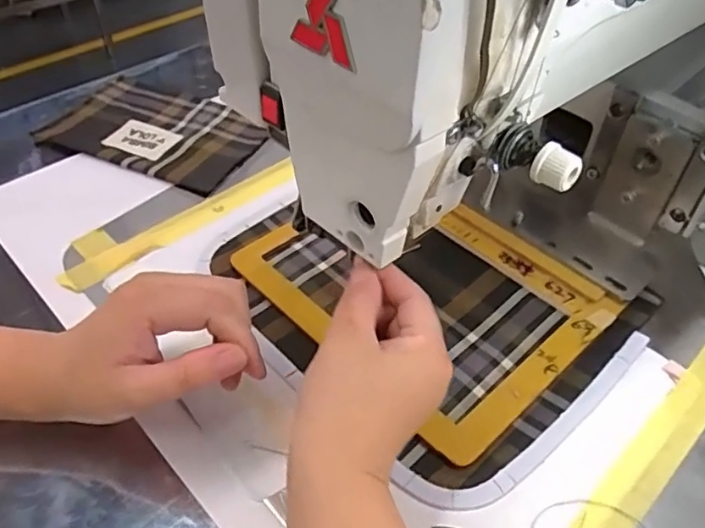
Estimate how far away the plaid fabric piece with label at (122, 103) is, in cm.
53.3
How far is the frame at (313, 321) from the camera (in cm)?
40.7
